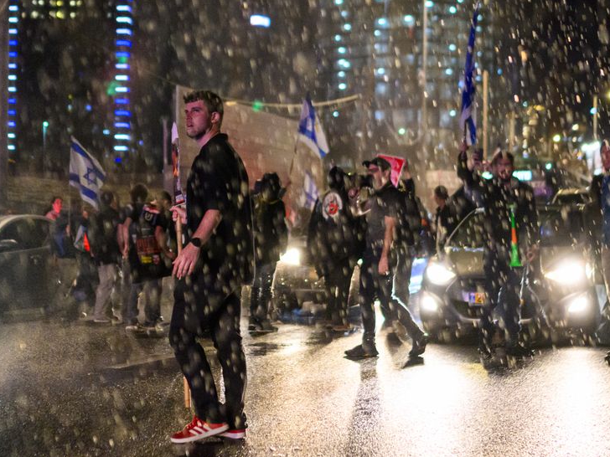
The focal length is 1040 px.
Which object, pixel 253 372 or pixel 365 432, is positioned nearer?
pixel 365 432

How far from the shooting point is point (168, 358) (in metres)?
9.45

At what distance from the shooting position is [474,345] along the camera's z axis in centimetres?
1021

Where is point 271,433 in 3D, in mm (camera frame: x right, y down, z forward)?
(-188, 1181, 6046)

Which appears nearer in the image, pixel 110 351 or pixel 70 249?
pixel 110 351

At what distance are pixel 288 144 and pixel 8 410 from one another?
24.2 metres

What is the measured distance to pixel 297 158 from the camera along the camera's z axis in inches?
1025

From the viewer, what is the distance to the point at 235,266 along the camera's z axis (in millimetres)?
5784

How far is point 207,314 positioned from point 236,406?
0.54 metres

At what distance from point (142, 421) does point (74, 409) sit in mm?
657

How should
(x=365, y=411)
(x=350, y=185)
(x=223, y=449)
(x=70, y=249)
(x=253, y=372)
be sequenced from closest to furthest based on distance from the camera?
(x=223, y=449) < (x=365, y=411) < (x=253, y=372) < (x=350, y=185) < (x=70, y=249)

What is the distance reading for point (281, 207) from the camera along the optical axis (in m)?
12.0

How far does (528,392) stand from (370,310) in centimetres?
236

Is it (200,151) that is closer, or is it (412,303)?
(200,151)

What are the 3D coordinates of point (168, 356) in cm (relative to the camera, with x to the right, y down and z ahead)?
(-123, 116, 958)

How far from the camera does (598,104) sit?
7613 cm

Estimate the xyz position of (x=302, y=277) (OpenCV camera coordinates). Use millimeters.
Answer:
(-26, 680, 14514)

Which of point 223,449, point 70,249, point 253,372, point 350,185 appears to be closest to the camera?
point 223,449

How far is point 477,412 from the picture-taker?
663 cm

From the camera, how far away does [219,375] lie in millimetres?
8095

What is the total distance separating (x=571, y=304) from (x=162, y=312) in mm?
6068

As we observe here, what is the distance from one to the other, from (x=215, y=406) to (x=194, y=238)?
928mm

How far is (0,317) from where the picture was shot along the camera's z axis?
528 inches
